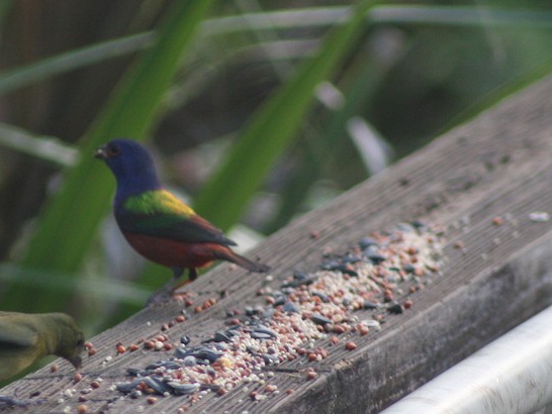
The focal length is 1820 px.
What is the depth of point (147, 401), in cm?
93.8
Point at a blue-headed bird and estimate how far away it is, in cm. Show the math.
Location: (163, 217)
Edge pixels: (98, 149), (254, 272)
Span in pixels = √((254 - 98)² + (272 - 149)²) = 199 px
Real span ≈ 12.4 cm
Depth = focal length · real span / span in pixels = 1820 · 12.4 / 199 = 113.4 cm
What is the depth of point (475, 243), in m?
1.100
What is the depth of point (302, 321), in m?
1.018
